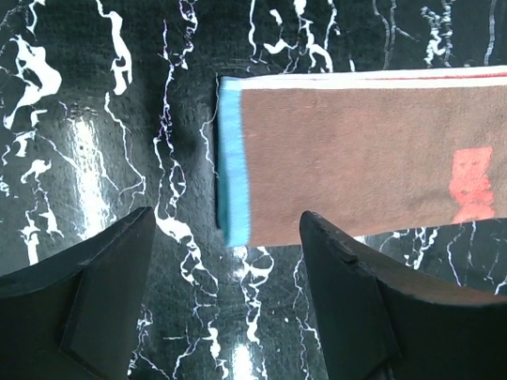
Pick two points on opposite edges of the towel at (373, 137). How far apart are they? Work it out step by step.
True size ≈ 13.2 cm
Edges: (371, 72), (377, 233)
Size in pixels = √((377 − 371)² + (233 − 72)²) = 161 px
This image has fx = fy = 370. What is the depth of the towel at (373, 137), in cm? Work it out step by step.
Distance = focal length × true size ÷ size in pixels = 370 × 13.2 ÷ 161 = 30.3 cm
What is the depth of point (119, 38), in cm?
23.8
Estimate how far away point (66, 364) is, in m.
0.073
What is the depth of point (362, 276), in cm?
8.1
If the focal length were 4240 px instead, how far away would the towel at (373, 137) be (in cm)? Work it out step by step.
Distance = focal length × true size ÷ size in pixels = 4240 × 13.2 ÷ 161 = 347.6 cm
